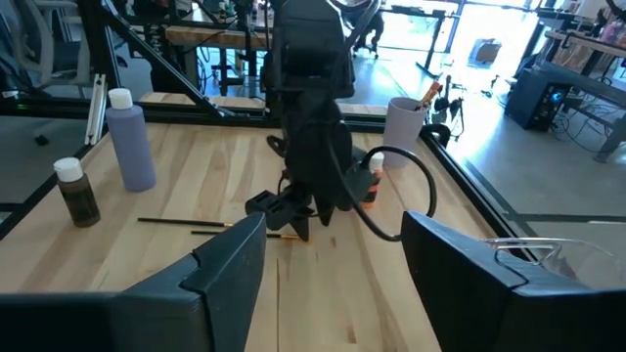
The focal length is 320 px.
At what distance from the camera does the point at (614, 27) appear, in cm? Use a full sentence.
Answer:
The estimated depth of the point at (614, 27) from the camera is 272.6 cm.
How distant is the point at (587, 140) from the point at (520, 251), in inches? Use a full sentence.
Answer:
The distance separating the point at (520, 251) and the point at (587, 140) is roughly 132.7 in.
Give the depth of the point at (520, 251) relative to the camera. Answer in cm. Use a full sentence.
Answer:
The distance from the camera to the point at (520, 251) is 47.3 cm.
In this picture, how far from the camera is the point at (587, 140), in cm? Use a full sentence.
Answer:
The camera sees the point at (587, 140) at a depth of 293.2 cm.
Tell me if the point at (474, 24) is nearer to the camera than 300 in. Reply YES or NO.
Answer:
YES
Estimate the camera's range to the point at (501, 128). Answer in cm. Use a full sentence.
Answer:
Relative to the camera, the point at (501, 128) sits at a depth of 309.1 cm.
